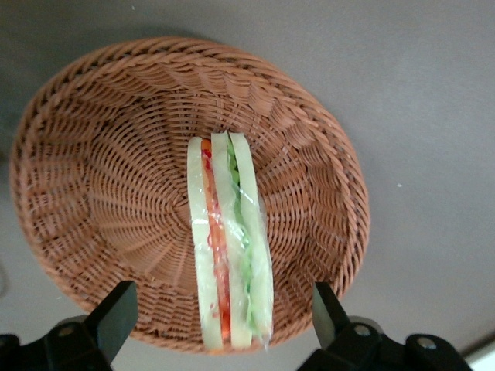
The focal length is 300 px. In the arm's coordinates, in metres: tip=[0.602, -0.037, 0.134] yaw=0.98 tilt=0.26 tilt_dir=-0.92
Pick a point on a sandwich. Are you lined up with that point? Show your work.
Sandwich: at (227, 255)
Going straight down, the gripper lands at: (235, 245)
Gap right in the picture ~ -0.005 m
Gap up in the picture ~ -0.006 m
Picture right, in the arm's axes = (cos(yaw), sin(yaw)) = (cos(0.98), sin(0.98)) = (0.557, 0.830)
Picture up, in the arm's axes = (-sin(yaw), cos(yaw)) = (-0.830, 0.557)
Move = gap right * picture right + gap up * picture up = -0.005 * (0.557, 0.830) + (-0.006) * (-0.830, 0.557) = (0.002, -0.007) m
New position = tip + move = (0.602, -0.037) + (0.002, -0.007) = (0.604, -0.044) m
Distance to move = sqrt(0.002**2 + (-0.007)**2) = 0.007 m
Lined up (within 0.02 m)? 0.007 < 0.02, so yes
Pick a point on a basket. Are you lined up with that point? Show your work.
Basket: at (92, 178)
Going straight down, the gripper lands at: (235, 245)
Gap right in the picture ~ -0.145 m
Gap up in the picture ~ 0.013 m
Picture right, in the arm's axes = (cos(yaw), sin(yaw)) = (cos(0.98), sin(0.98)) = (0.557, 0.830)
Picture up, in the arm's axes = (-sin(yaw), cos(yaw)) = (-0.830, 0.557)
Move = gap right * picture right + gap up * picture up = -0.145 * (0.557, 0.830) + 0.013 * (-0.830, 0.557) = (-0.092, -0.113) m
New position = tip + move = (0.602, -0.037) + (-0.092, -0.113) = (0.510, -0.150) m
Distance to move = sqrt((-0.092)**2 + (-0.113)**2) = 0.146 m
Lined up (within 0.02 m)? 0.146 >= 0.02, so no
